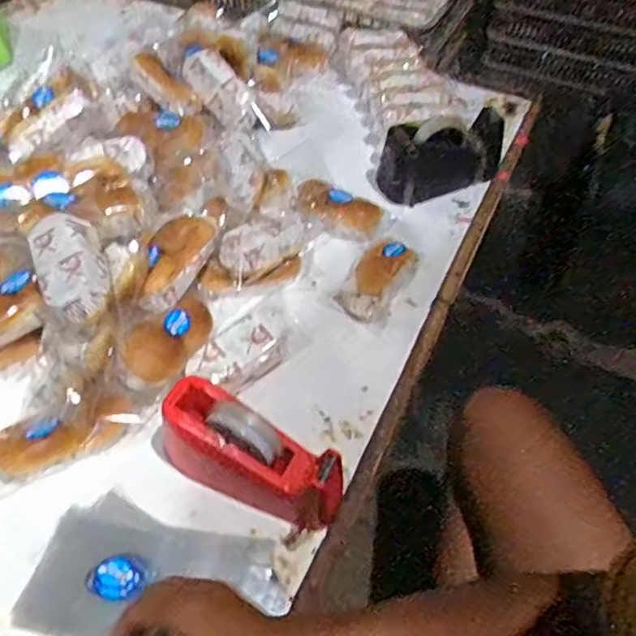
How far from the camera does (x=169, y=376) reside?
0.661 m

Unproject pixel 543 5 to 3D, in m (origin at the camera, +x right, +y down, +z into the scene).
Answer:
(0.514, -0.711, 1.326)

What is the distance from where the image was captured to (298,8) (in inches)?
44.81

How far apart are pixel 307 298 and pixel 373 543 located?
0.341m

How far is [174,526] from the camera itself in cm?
62.3

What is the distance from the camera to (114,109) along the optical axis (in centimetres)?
97.5

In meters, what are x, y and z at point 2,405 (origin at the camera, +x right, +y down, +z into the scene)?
(-0.365, 0.101, 0.674)

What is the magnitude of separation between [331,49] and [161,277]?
70.1cm

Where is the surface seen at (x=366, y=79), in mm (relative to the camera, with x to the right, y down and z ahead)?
(86, -427, 1041)

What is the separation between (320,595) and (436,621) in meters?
0.141

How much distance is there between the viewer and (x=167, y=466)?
0.659 metres

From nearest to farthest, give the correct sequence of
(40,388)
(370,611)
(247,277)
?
(370,611) < (40,388) < (247,277)

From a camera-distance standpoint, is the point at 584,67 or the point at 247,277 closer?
the point at 247,277

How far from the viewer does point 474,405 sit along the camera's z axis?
25.93 inches

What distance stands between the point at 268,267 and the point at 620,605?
0.528 meters

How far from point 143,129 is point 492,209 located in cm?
55.9

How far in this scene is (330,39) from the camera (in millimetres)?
1158

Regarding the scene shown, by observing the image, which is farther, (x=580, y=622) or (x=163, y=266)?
(x=163, y=266)

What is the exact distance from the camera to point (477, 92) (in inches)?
45.62

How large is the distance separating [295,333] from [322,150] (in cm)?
51.6

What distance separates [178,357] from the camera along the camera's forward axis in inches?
26.51

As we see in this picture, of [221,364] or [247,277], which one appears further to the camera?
[247,277]

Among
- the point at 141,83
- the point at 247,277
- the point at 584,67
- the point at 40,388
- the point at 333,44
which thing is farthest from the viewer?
the point at 584,67
